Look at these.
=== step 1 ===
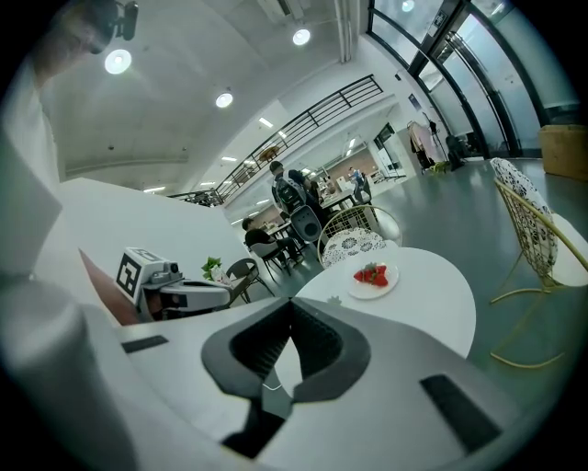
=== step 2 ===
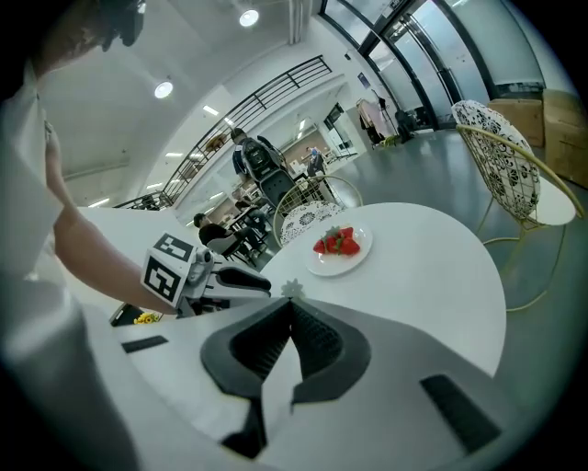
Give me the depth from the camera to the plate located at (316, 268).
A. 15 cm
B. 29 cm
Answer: B. 29 cm
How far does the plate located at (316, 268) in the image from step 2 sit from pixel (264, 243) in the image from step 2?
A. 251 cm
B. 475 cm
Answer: A. 251 cm
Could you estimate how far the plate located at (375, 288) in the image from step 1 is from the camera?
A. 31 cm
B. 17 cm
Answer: A. 31 cm
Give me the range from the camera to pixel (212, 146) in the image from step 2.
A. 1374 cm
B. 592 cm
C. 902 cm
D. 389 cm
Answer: D. 389 cm
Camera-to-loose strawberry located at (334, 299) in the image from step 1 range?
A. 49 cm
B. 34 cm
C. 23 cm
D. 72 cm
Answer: B. 34 cm
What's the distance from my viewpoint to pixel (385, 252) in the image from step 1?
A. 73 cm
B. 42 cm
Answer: B. 42 cm
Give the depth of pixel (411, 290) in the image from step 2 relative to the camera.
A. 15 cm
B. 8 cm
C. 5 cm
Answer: A. 15 cm
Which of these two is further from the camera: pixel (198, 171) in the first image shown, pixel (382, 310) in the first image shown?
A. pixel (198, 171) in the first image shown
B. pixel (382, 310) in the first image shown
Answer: A. pixel (198, 171) in the first image shown
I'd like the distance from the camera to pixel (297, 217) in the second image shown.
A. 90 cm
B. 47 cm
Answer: A. 90 cm
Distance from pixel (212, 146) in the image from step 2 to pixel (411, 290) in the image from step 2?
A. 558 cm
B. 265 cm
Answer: A. 558 cm
